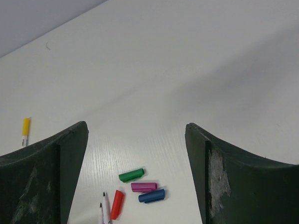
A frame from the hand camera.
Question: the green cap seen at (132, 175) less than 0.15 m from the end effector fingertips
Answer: no

